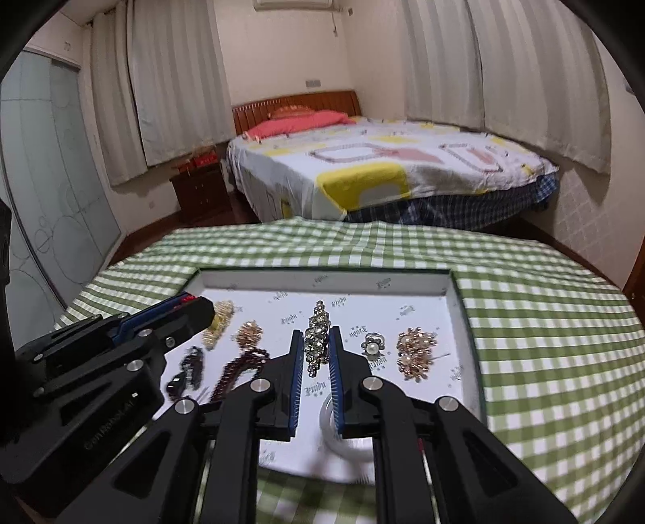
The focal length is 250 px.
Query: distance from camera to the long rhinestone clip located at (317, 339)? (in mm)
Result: 121
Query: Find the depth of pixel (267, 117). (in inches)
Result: 80.2
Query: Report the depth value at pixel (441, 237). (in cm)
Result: 39.8
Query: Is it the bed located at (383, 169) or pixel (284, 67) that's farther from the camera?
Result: pixel (284, 67)
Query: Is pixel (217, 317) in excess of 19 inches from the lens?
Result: No
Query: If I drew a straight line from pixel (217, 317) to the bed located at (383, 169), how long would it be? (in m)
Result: 0.445
